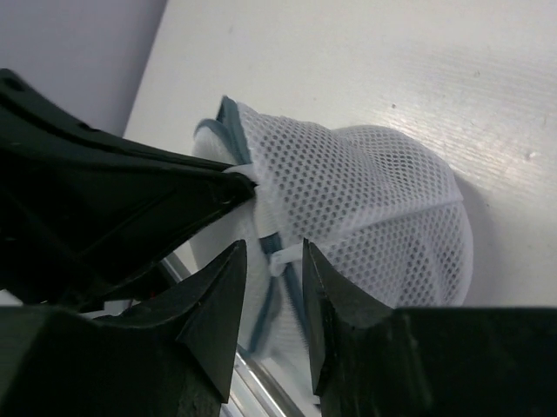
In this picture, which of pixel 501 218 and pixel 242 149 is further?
pixel 501 218

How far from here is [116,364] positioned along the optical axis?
49mm

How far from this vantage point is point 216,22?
18.76 inches

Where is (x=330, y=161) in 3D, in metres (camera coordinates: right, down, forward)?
(0.023, -0.023, 0.176)

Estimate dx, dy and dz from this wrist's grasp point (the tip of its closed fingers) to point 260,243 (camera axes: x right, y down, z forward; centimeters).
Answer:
(-0.7, -0.1, 1.5)

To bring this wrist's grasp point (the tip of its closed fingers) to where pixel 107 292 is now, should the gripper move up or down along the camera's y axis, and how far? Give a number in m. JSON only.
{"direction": "down", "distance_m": 0.021}

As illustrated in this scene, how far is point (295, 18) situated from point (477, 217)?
11.18 inches

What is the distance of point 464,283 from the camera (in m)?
0.204

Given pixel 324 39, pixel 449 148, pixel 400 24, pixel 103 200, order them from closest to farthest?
pixel 103 200 → pixel 449 148 → pixel 400 24 → pixel 324 39

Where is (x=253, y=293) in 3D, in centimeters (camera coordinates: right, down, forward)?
(-1.6, 4.4, 17.4)

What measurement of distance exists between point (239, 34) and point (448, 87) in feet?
0.945

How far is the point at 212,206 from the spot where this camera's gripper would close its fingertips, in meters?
0.037

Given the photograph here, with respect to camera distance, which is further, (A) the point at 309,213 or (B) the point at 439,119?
(B) the point at 439,119

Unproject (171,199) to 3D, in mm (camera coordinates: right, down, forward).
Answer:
(-51, -3, 155)

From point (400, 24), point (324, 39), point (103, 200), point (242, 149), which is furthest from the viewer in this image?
point (324, 39)

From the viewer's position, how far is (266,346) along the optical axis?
0.608 ft

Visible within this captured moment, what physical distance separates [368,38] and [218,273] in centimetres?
28.5

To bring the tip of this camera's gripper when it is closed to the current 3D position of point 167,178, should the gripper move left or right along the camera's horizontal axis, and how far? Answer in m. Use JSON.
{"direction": "left", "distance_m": 0.047}

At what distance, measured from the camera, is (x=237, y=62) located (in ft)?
1.430

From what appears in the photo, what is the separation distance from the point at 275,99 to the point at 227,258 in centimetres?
29.5

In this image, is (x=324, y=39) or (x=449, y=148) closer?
(x=449, y=148)

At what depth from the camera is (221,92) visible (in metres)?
0.451

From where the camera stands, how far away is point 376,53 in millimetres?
303

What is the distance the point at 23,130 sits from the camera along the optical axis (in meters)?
0.132

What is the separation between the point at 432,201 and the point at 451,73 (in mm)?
125

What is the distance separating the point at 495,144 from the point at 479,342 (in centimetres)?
24.5

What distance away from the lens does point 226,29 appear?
45.8 centimetres
